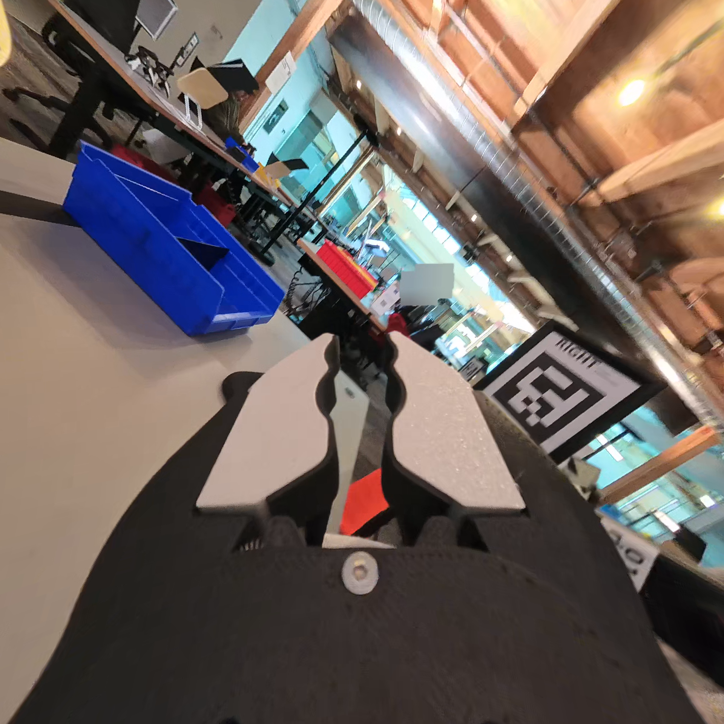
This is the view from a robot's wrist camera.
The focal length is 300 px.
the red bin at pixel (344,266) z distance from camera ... 188.1 cm
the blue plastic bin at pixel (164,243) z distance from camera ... 42.2 cm
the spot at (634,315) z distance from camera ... 360.1 cm
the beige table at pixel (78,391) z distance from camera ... 28.5 cm
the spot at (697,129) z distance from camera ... 237.4 cm
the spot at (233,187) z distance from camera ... 351.6 cm
